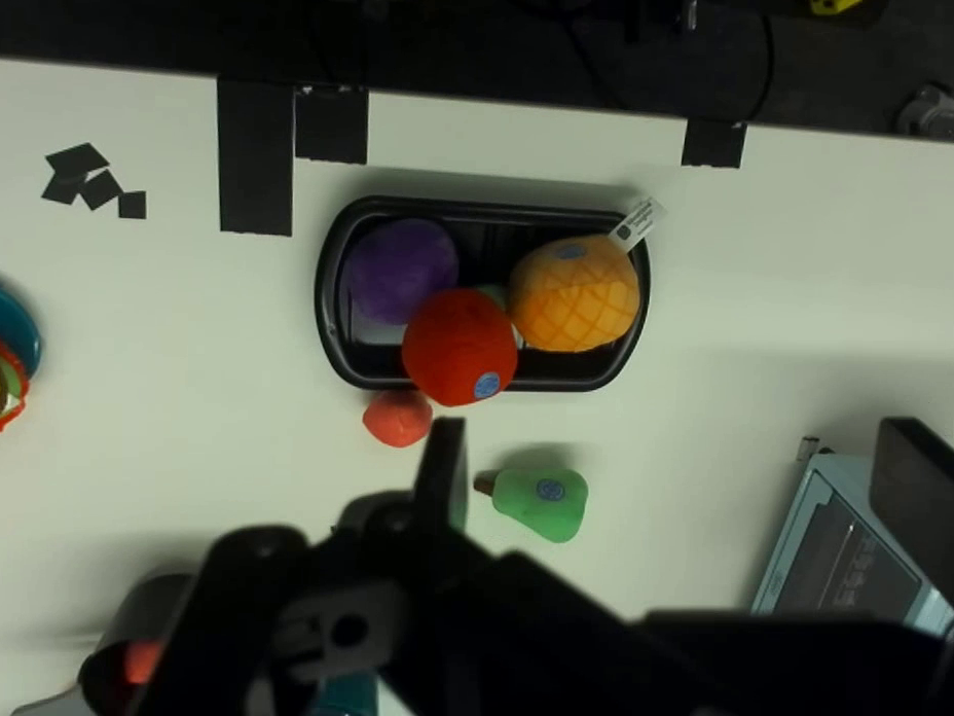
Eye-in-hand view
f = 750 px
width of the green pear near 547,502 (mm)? About 82 mm across.
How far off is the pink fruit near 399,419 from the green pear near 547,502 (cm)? Estimated: 15.0 cm.
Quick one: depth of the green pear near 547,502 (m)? 0.641 m.
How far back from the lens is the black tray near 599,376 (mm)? I'd say 630 mm.
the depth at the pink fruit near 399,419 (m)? The pink fruit near 399,419 sits about 0.587 m away.
